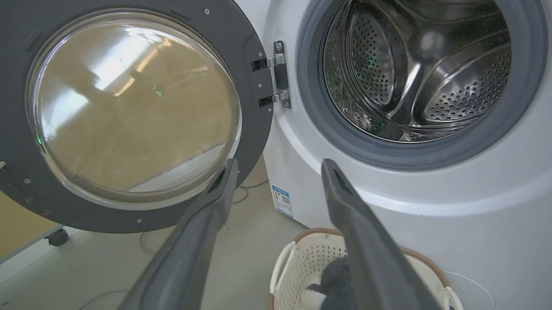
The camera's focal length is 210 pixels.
Report the depth value at the surface at 344,218. Approx. 8.1 cm
I'd like the distance from the camera to the surface at 81,120. Approx. 28.3 cm
farther from camera: the surface at 71,88 or the surface at 465,218? The surface at 465,218
Of the surface at 246,88 and the surface at 473,76, which lies nearer to the camera? The surface at 246,88
Measure the straight-line distance from the surface at 246,88 to the surface at 344,218. Approx. 35.7 cm
I need the actual distance from the surface at 473,76 to the surface at 467,25, not the on-screen one. Approx. 12.5 cm
What's the camera's distance to the surface at 467,25? Approx. 47.3 cm
